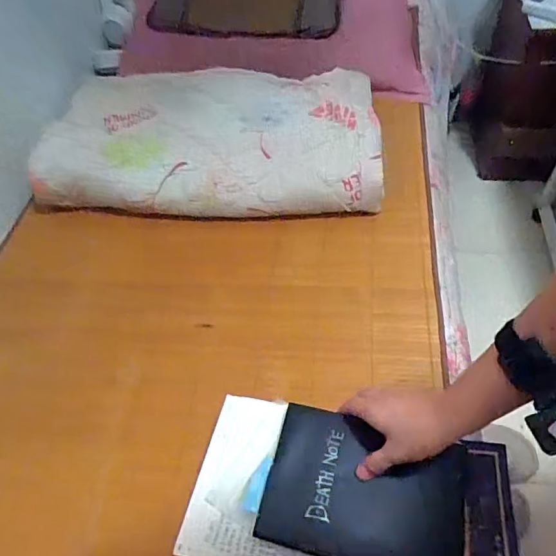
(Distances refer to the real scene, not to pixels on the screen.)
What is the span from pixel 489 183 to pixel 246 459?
121.9cm

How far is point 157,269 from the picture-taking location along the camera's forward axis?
2.661 feet

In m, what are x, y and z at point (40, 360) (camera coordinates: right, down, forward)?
(-0.346, 0.121, 0.721)

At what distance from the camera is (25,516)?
587 mm

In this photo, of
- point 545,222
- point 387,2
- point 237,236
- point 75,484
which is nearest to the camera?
point 75,484

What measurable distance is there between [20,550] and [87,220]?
523 mm

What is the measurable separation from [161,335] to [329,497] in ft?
1.126

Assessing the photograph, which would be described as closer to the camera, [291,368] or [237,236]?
[291,368]

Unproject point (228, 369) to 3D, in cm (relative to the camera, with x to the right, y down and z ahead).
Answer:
(-6.9, 12.7, 69.0)

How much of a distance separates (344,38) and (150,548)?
3.506 ft

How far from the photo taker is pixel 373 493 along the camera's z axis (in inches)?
20.08

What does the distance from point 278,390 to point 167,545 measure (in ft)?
0.753

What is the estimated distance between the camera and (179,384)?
68.2 cm

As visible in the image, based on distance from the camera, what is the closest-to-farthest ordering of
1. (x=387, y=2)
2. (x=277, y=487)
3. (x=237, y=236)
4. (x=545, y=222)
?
(x=277, y=487) → (x=237, y=236) → (x=387, y=2) → (x=545, y=222)

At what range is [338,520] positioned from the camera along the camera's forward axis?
1.647 ft

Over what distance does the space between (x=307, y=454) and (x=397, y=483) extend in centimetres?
9.8

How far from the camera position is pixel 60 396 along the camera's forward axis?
674 mm

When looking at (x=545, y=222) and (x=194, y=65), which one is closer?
(x=194, y=65)

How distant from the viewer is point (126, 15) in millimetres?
1064

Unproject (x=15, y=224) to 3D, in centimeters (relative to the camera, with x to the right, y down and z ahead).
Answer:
(-46.7, -9.6, 87.8)

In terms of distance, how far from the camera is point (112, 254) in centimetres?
83.4

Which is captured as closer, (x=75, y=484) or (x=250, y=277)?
(x=75, y=484)

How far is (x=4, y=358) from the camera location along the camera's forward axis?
2.411ft
